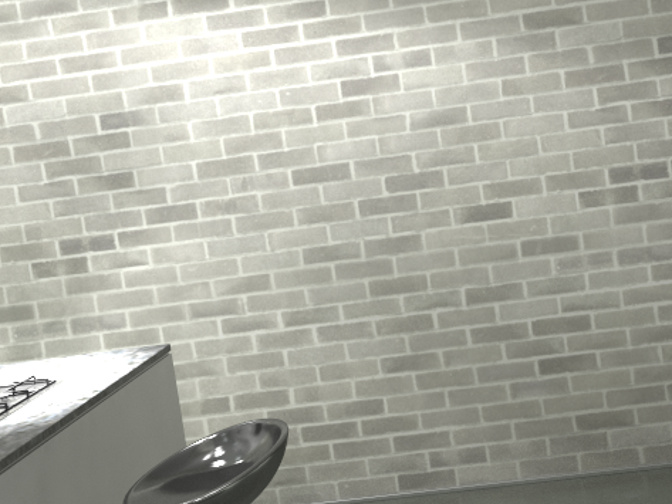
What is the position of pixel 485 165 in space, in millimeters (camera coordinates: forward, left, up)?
(5359, -638, 371)

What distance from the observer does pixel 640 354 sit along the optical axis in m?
5.36

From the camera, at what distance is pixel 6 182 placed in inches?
226

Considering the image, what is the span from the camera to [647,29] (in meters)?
5.17

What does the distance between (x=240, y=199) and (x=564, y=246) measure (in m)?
1.42

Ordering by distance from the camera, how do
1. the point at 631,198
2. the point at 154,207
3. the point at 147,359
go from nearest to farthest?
the point at 147,359 → the point at 631,198 → the point at 154,207

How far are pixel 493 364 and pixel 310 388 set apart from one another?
817 millimetres

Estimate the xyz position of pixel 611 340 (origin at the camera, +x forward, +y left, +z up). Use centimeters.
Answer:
(537, -119, -38)

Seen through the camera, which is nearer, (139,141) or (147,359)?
(147,359)

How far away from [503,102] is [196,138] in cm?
134

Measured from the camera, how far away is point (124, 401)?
163 inches

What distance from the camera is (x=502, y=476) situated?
5.53 m

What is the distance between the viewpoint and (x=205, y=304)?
5655mm

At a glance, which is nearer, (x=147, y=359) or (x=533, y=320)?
(x=147, y=359)

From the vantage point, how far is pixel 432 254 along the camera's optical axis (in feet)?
17.9

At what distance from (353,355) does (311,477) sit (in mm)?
586

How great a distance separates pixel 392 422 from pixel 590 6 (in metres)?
2.00

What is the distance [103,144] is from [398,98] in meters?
1.31

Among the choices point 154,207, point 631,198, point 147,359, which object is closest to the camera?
point 147,359

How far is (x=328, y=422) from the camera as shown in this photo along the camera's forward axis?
5.63 metres

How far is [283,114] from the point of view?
5.48m

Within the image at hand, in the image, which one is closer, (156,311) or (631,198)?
(631,198)

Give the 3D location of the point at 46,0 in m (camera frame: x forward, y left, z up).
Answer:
(5.59, 1.25, 1.09)
